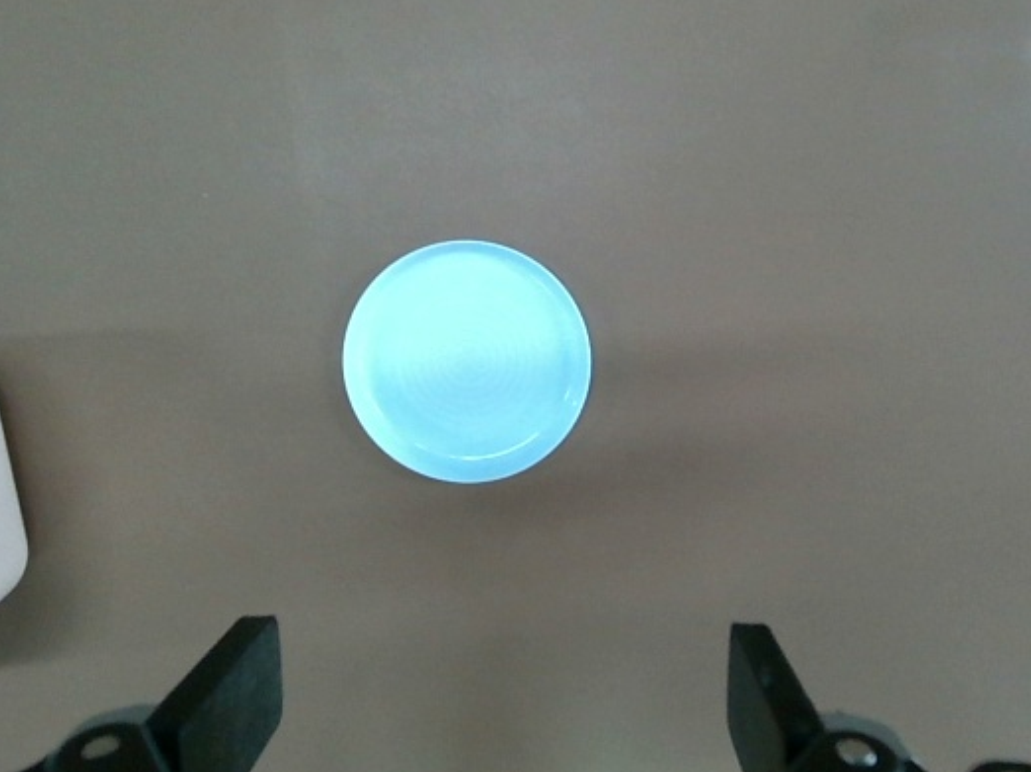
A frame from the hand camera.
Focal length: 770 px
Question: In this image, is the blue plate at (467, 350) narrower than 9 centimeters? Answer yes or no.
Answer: no

